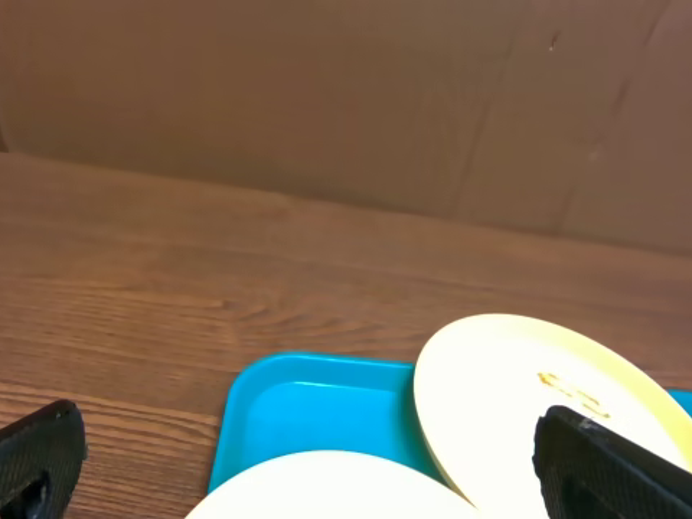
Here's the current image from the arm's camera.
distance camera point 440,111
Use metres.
0.557
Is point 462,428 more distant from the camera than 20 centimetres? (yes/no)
Yes
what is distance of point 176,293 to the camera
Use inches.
15.3
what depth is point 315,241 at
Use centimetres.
51.1
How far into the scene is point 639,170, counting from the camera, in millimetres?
591
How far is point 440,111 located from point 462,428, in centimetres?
38.4
